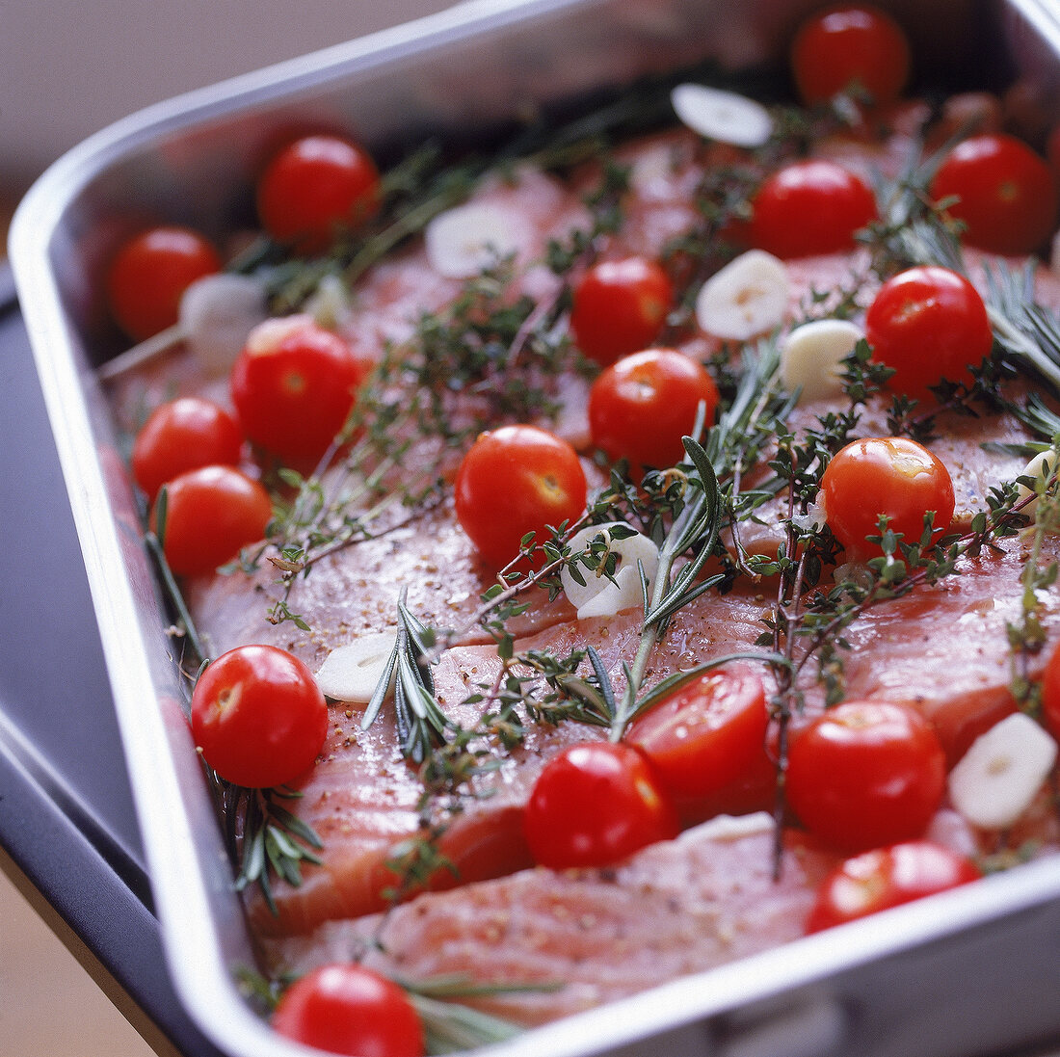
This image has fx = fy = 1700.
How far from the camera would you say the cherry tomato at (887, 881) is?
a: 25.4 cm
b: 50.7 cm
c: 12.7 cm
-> a: 25.4 cm
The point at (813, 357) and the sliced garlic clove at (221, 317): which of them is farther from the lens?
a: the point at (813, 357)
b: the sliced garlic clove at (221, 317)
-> b: the sliced garlic clove at (221, 317)
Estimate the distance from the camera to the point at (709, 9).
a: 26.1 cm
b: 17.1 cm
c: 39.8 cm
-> c: 39.8 cm
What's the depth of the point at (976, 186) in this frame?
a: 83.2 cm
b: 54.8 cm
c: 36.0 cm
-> c: 36.0 cm
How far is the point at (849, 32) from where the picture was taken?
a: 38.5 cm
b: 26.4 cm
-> a: 38.5 cm
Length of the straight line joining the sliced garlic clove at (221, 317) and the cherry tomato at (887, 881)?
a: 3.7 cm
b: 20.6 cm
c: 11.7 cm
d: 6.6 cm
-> b: 20.6 cm
